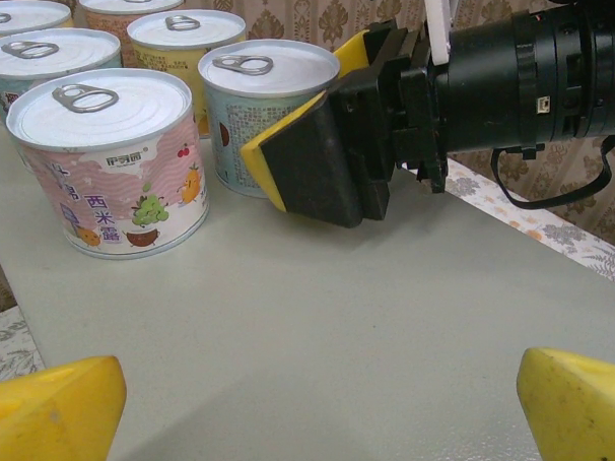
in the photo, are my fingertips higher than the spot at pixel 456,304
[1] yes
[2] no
[2]
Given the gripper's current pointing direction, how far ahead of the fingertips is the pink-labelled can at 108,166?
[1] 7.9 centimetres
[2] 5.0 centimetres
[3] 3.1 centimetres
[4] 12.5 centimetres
[1]
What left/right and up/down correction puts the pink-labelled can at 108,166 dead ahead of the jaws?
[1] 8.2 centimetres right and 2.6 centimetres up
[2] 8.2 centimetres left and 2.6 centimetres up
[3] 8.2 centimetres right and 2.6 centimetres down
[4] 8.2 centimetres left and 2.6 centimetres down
[2]
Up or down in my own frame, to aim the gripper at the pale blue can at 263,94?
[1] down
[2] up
[2]
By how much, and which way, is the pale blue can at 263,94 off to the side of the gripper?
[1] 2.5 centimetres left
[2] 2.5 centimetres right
[1]
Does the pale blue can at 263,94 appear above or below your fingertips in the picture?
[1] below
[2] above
[2]
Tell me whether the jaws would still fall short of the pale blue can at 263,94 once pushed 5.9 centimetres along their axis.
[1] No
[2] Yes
[2]
